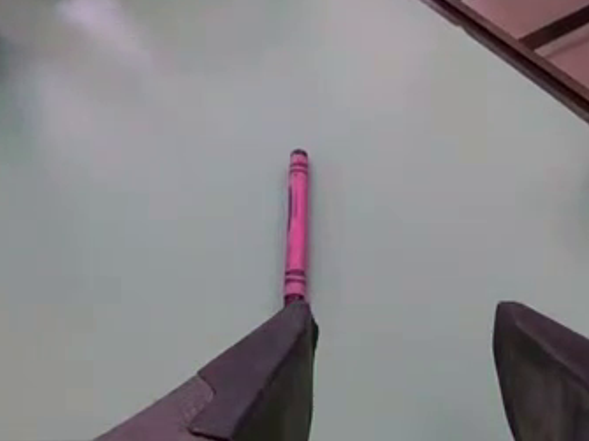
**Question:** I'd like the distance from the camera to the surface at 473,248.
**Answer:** 22.4 cm

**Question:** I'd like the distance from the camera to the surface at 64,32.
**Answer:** 39.7 cm

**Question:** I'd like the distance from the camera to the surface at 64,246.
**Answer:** 27.1 cm

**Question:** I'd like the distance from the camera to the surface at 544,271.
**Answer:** 21.1 cm

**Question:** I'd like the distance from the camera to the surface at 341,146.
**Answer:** 27.7 cm

